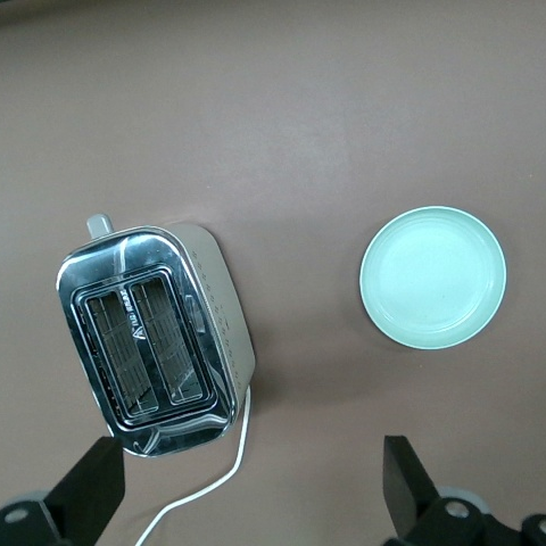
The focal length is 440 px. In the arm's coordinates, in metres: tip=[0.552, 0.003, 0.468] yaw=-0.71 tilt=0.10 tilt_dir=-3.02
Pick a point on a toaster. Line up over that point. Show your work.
Toaster: at (156, 337)
Where the gripper would land: (299, 266)
Offset right in the image ≈ -0.151 m
Offset up in the image ≈ -0.052 m
Image right, in the arm's axes = (cos(yaw), sin(yaw)) = (cos(-0.71), sin(-0.71)) = (0.758, -0.652)
Image up, in the arm's axes = (-sin(yaw), cos(yaw)) = (0.652, 0.758)
Move = offset right · image right + offset up · image up = -0.151 · (0.758, -0.652) + (-0.052) · (0.652, 0.758) = (-0.148, 0.059) m
Goal = tip + move = (0.552, 0.003) + (-0.148, 0.059) = (0.404, 0.062) m
Length of the move = √((-0.148)² + 0.059²) = 0.159 m
Lined up before the move (within 0.02 m)? 0.159 ≥ 0.02, so no
